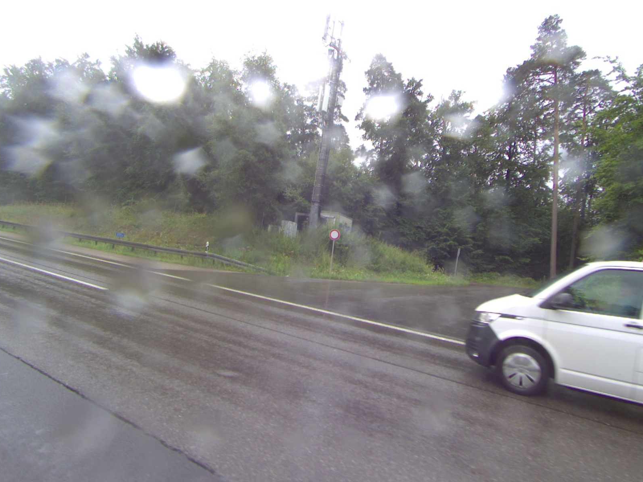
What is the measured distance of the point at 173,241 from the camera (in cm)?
2478

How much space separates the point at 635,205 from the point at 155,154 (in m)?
32.0

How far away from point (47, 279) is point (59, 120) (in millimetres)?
41576

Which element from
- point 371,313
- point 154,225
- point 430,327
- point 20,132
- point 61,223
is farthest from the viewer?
point 20,132

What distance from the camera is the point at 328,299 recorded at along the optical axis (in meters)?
22.6

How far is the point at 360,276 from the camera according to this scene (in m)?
22.7

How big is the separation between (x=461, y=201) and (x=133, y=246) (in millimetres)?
36835

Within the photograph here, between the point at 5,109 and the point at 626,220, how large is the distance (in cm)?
6706

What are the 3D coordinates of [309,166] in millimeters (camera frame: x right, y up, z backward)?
(-1231, 7632, -42424)

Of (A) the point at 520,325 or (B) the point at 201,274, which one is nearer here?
(A) the point at 520,325

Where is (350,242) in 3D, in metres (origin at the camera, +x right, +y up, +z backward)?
(1.97, -0.07, -26.48)

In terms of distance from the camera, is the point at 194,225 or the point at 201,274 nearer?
the point at 201,274

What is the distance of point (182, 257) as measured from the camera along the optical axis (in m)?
22.3

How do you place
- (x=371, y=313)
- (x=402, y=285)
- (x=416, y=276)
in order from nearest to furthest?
1. (x=371, y=313)
2. (x=402, y=285)
3. (x=416, y=276)

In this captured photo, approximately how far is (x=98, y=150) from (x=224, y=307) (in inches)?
1306

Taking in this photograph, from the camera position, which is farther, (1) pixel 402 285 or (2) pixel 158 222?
(2) pixel 158 222

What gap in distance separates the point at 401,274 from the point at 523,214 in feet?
90.9

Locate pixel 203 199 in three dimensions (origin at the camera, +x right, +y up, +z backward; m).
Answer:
(-9.58, 3.25, -32.97)

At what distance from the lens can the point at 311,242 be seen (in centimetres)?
2577

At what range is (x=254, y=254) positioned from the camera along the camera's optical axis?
22741mm

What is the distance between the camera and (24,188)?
52396mm

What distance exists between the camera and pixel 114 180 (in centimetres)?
3726

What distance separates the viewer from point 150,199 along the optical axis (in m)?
35.6
